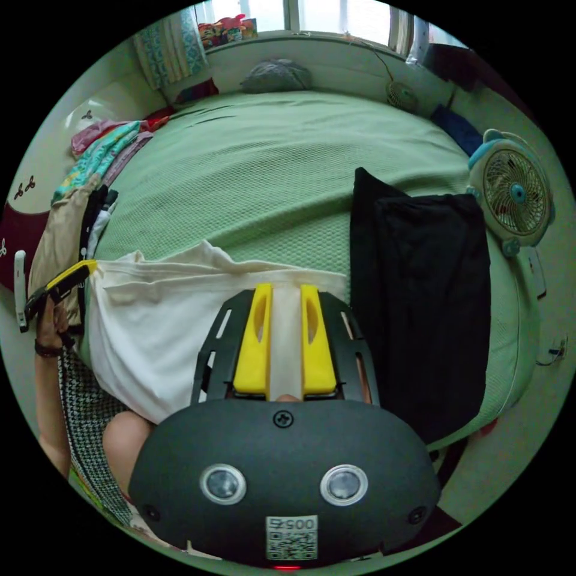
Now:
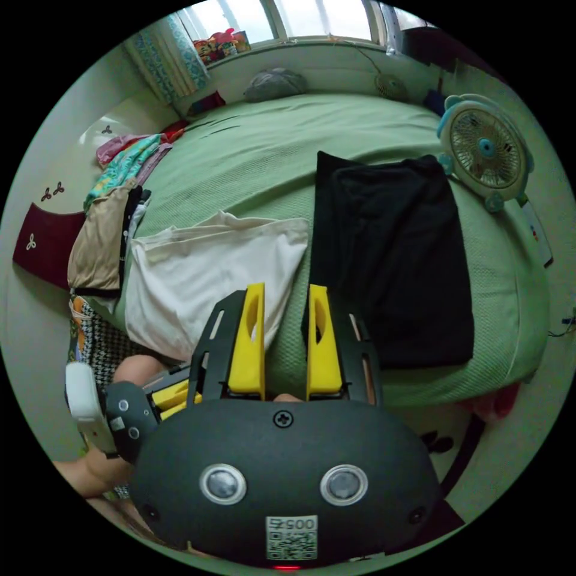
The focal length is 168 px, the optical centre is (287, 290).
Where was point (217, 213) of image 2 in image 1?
[200, 244]
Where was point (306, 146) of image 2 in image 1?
[324, 151]
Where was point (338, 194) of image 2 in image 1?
[385, 239]
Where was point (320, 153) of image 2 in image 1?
[359, 170]
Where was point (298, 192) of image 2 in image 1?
[324, 221]
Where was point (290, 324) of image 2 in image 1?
hidden
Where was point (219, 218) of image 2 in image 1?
[204, 254]
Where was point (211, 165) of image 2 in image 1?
[194, 163]
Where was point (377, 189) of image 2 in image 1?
[424, 234]
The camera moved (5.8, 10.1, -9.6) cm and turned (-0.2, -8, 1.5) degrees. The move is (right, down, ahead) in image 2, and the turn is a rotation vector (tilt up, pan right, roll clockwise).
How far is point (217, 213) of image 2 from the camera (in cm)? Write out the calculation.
Match in image 1: (200, 244)
Lens distortion: too large to triangulate
Estimated depth ≈ 32.8 cm
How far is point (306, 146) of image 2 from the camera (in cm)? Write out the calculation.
Match in image 1: (324, 151)
Lens distortion: too large to triangulate
Estimated depth ≈ 36.7 cm
